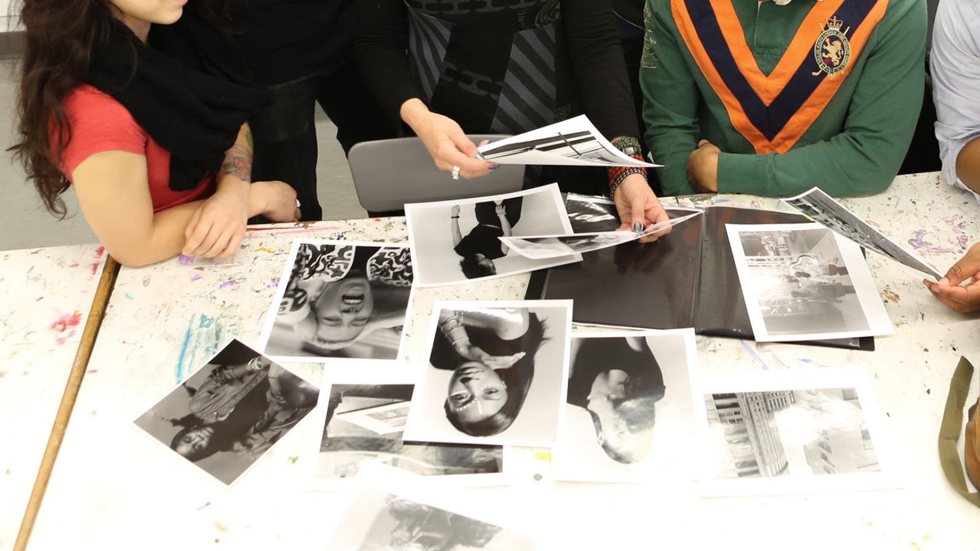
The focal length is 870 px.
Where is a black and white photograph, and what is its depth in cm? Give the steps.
Location: (792, 433)
Opposite edges: (704, 433), (880, 430)
Size in the image = √((880 - 704)² + (433 - 430)²) = 176 px
Actual size ≈ 21.8 cm
Distance from the camera = focal length · actual size / size in the image = 870 · 21.8 / 176 = 107.8 cm
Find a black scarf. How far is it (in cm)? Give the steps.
Location: (179, 91)
Opposite edges: (113, 22), (233, 144)
Size in the image = √((233 - 113)² + (144 - 22)²) = 171 px
Actual size ≈ 27.5 cm
Distance from the camera = focal length · actual size / size in the image = 870 · 27.5 / 171 = 139.9 cm
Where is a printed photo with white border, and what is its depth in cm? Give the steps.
Location: (421, 518)
Opposite edges: (344, 508), (534, 539)
Size in the image = √((534 - 344)² + (539 - 508)²) = 193 px
Actual size ≈ 22.3 cm
Distance from the camera = focal length · actual size / size in the image = 870 · 22.3 / 193 = 100.5 cm
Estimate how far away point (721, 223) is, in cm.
138.7
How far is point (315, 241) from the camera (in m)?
1.397
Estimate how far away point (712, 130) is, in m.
1.655
